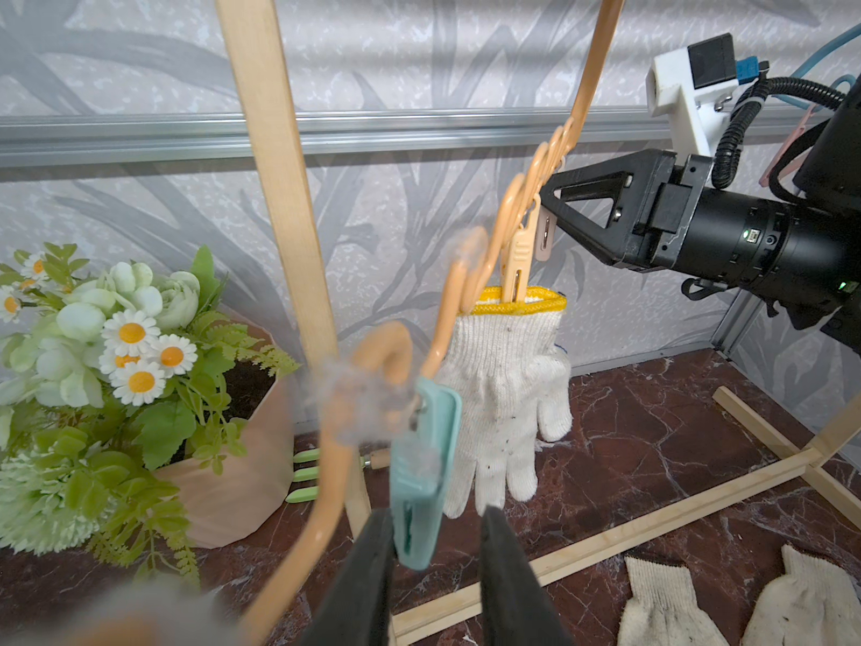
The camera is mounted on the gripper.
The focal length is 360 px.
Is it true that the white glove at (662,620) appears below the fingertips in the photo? Yes
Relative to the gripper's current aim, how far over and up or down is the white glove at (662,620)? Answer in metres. Right: 0.234 m and down: 0.339 m
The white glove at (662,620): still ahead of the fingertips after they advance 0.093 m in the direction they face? Yes
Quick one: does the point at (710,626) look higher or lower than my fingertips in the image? Lower
